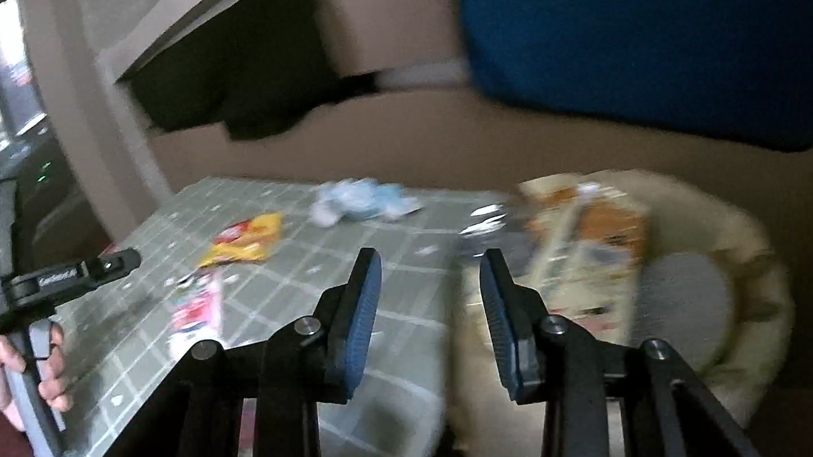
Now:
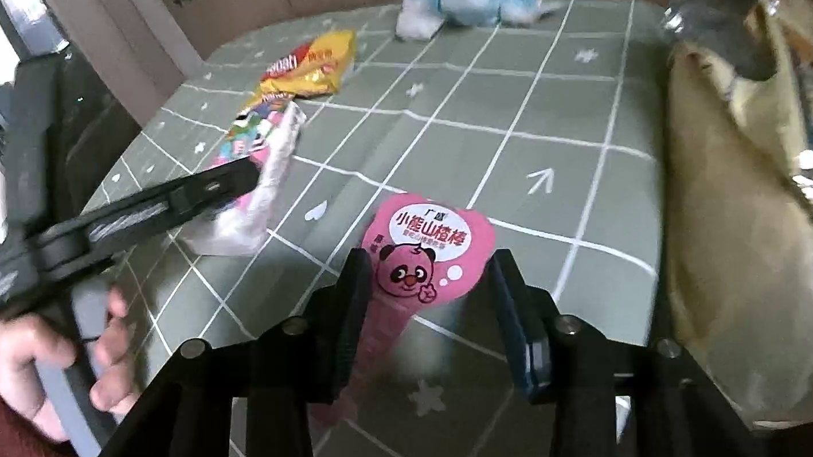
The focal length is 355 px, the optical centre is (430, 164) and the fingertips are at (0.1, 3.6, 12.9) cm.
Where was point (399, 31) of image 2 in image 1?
[311, 219]
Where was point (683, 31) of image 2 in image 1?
[485, 234]
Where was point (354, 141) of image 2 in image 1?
[272, 302]
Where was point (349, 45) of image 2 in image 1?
[279, 223]
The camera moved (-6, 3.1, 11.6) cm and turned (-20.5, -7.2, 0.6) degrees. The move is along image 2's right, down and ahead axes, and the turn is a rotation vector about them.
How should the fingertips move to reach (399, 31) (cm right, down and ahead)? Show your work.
Same point in image 1: (311, 219)
Lens distortion: too large to triangulate
Depth by eye: about 27.6 cm
Right of the camera: about -2.5 cm
Down from the camera: about -10.9 cm
From the fingertips = (right, down, depth) - fingertips = (-2.5, -10.9, 27.6) - (0.1, 3.6, 12.9) = (-2.6, -14.5, 14.7) cm
Is that point where the fingertips would close? no
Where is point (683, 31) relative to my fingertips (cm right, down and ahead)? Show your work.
Same point in image 1: (485, 234)
Lens distortion: too large to triangulate
Depth by eye: about 14.3 cm
Right of the camera: about 13.5 cm
Down from the camera: about -7.1 cm
From the fingertips = (right, down, depth) - fingertips = (13.5, -7.1, 14.3) - (0.1, 3.6, 12.9) = (13.4, -10.7, 1.4) cm
Is that point where the fingertips would close? no
